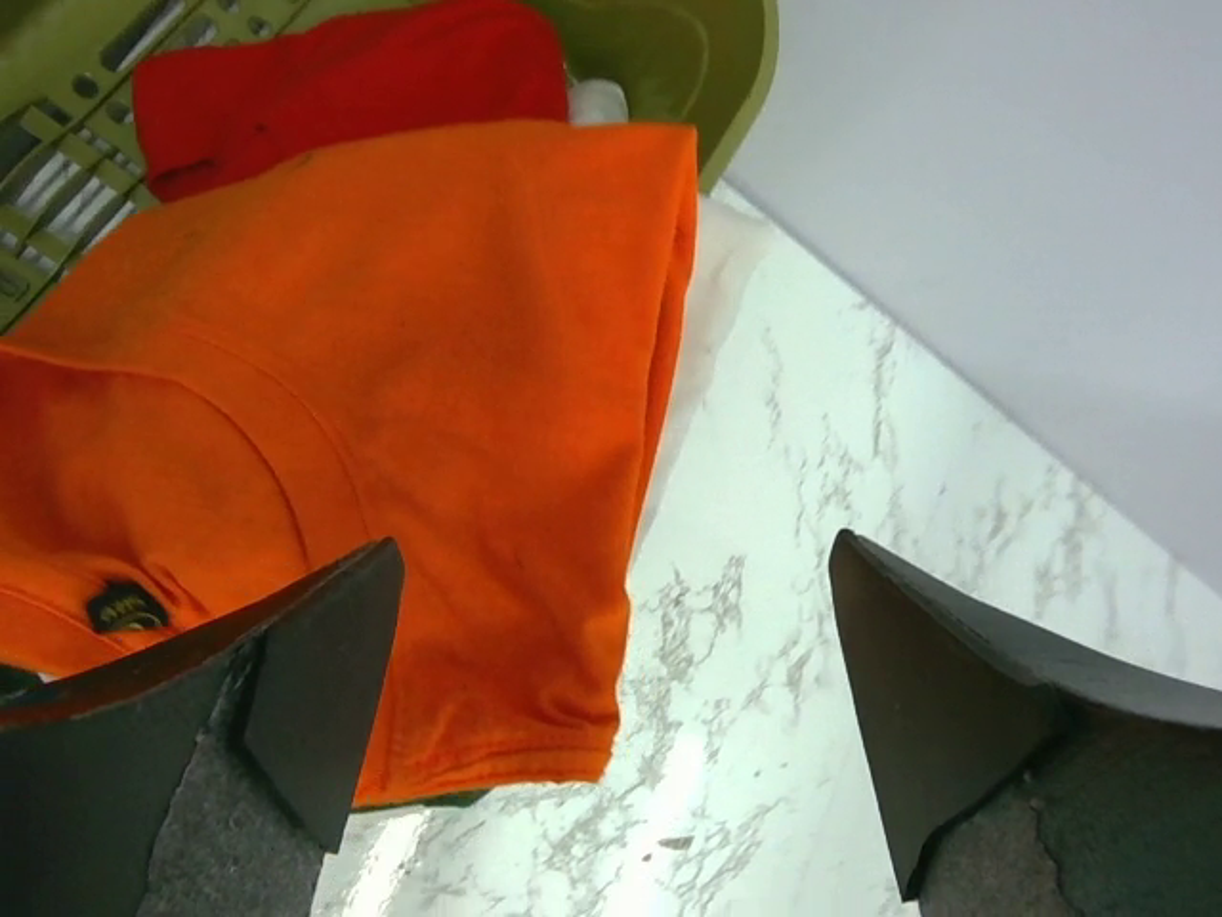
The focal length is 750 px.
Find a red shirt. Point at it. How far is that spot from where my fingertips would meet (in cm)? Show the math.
Where the fingertips would meet: pixel (612, 555), depth ≈ 14.9 cm
Red shirt: pixel (344, 86), depth ≈ 33.4 cm
Ahead = object depth - fingertip depth = 33.4 - 14.9 = 18.5 cm
Right of the fingertips ≈ -12.3 cm
Down from the fingertips ≈ -18.7 cm
Distance = sqrt(ahead^2 + right^2 + down^2) = sqrt(18.5^2 + (-12.3)^2 + (-18.7)^2) = 29.0 cm
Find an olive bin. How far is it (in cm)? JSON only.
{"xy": [711, 58], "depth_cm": 33.6}
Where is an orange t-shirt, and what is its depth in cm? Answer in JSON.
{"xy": [382, 344], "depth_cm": 22.3}
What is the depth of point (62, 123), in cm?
33.1
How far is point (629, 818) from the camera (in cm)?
46.2
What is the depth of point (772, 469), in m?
0.519
